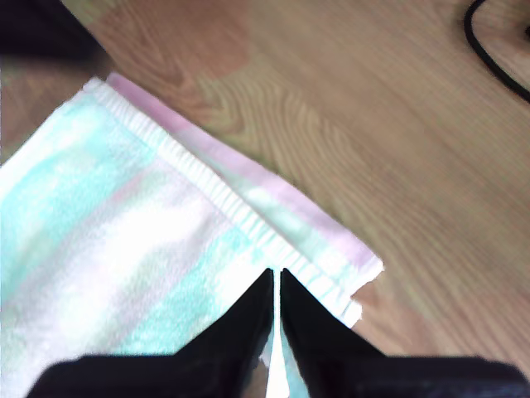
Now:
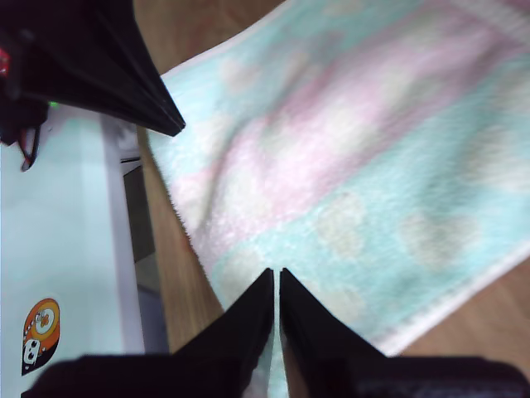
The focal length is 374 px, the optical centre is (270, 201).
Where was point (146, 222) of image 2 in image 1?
out of view
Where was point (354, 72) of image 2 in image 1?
[89, 246]
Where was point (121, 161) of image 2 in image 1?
out of view
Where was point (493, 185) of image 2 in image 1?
hidden
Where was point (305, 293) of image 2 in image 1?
on the gripper
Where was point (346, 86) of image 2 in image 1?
[82, 264]
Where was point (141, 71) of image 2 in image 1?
moved
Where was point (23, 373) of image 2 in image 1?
out of view
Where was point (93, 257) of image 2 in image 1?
out of view
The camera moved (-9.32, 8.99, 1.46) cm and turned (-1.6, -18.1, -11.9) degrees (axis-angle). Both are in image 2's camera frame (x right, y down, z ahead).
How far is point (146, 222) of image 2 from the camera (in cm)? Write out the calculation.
Same point in image 1: out of view, so can't triangulate
Depth by eye ≈ 27.8 cm
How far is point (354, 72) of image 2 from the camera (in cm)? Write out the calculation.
Same point in image 1: (89, 246)
Lens distortion: small
Without the rotation = (89, 246) rotated by (1.6, 18.1, 11.9) degrees = (215, 209)
Parallax in x = 215 - 354 = -139 px
Pixels from centre = 215 - 270 = -55 px
Depth = (focal length · move right - pixels from centre · move ahead) / parallax = (374 · (-9.32) - (-55) · 1.46) / (-139) = (-3485.68 - (-80.3)) / (-139) = -3405.38 / (-139) = 24.5 cm
